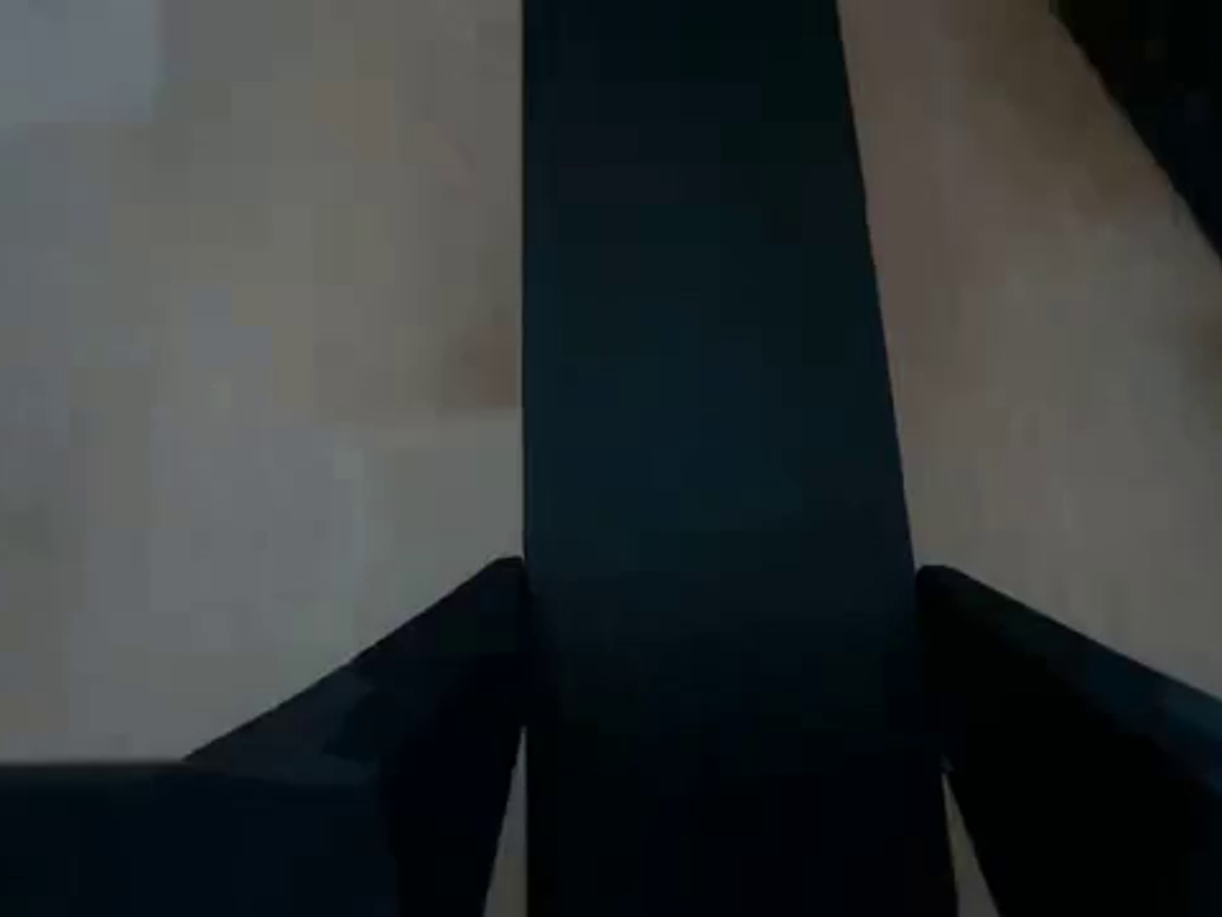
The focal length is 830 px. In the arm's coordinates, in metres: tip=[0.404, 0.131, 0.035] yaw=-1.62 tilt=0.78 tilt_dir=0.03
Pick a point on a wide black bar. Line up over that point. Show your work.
Wide black bar: at (737, 767)
Where the gripper would land: (718, 602)
Error right in the picture ≈ 0.001 m
Error up in the picture ≈ -0.022 m
Picture right, in the arm's axes = (cos(yaw), sin(yaw)) = (cos(-1.62), sin(-1.62)) = (-0.049, -0.999)
Picture up, in the arm's axes = (-sin(yaw), cos(yaw)) = (0.999, -0.049)
Move = error right · picture right + error up · picture up = 0.001 · (-0.049, -0.999) + (-0.022) · (0.999, -0.049) = (-0.022, 0.000) m
Target = tip + move = (0.404, 0.131) + (-0.022, 0.000) = (0.382, 0.131) m
Distance to move = √((-0.022)² + 0.000²) = 0.022 m
Lined up before the move (within 0.02 m)? 0.022 ≥ 0.02, so no
